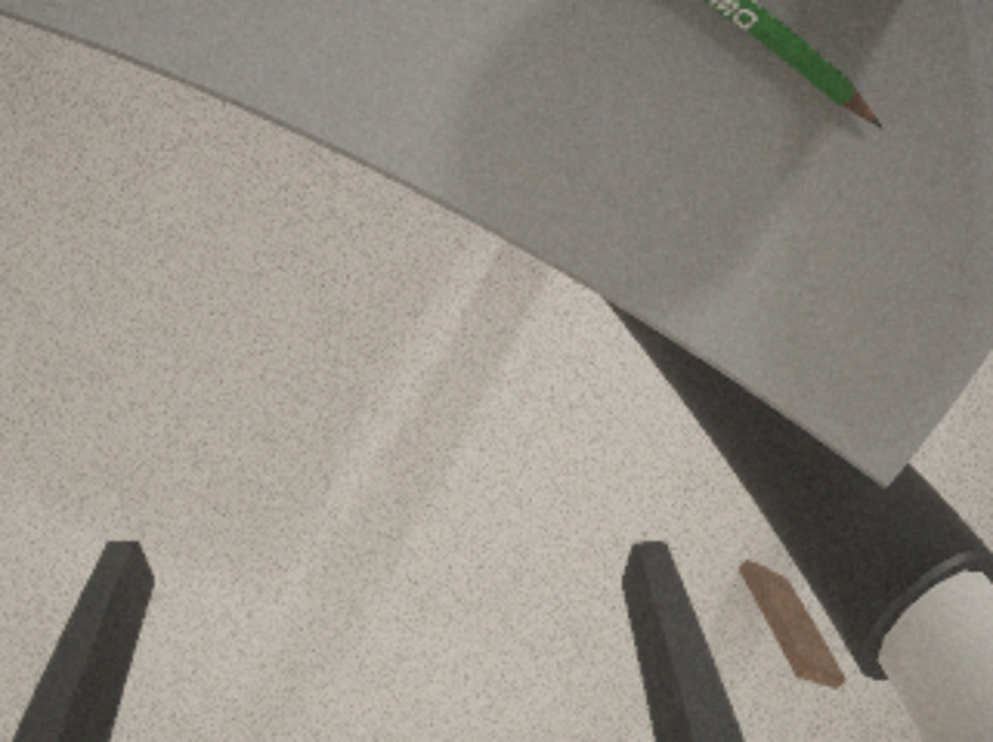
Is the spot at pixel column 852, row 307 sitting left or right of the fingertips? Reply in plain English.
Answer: Relative to the end effector, the spot at pixel column 852, row 307 falls on the right.
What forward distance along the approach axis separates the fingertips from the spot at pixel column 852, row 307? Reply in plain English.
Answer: To be level with the spot at pixel column 852, row 307, the gripper must still advance 7.9cm.
